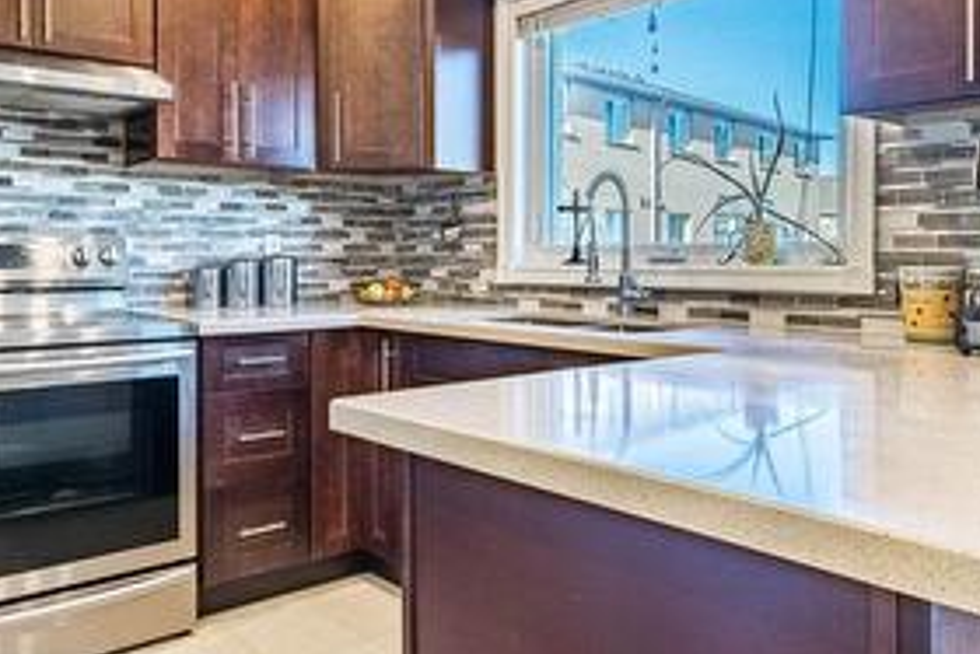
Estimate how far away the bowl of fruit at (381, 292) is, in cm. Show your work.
Opposite edges: (351, 290), (418, 290)
Actual span: about 27.7 cm
Span in the image = 418 - 351 = 67 px
Focal length: about 860 px
Distance = focal length * actual span / span in the image = 860 * 27.7 / 67 = 355.6 cm
